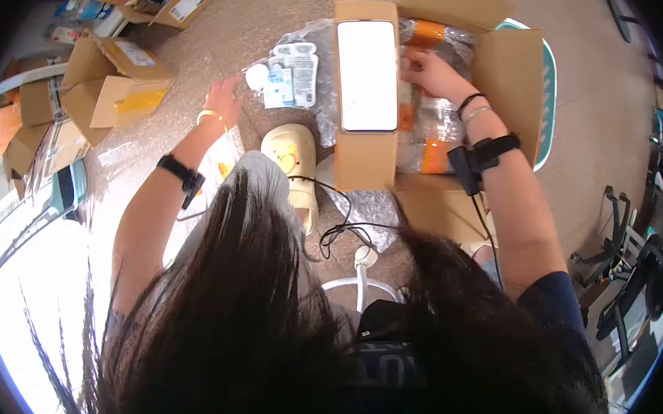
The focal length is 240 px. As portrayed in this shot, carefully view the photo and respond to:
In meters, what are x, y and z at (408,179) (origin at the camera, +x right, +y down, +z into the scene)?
(0.128, -0.045, 0.376)

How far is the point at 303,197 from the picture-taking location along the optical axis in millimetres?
445

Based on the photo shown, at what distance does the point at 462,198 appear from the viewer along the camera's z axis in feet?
1.119

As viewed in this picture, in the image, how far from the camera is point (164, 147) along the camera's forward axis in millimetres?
477

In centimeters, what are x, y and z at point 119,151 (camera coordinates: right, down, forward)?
(-61.4, -16.2, 45.7)

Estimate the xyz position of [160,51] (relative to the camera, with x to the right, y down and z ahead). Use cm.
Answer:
(-41.5, -38.1, 35.9)

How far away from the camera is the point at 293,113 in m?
0.462

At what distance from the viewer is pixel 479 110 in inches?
9.18

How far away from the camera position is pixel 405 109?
13.73 inches

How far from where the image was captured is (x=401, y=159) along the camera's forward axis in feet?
1.266

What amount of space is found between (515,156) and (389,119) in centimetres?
16.9

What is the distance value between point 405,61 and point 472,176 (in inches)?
8.31

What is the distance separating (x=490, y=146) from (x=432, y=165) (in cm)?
17.2

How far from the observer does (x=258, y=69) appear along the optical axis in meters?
0.406

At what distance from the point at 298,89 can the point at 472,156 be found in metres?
0.341

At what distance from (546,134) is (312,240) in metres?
0.646

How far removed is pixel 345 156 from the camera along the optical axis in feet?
1.074

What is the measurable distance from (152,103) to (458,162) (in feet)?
2.150
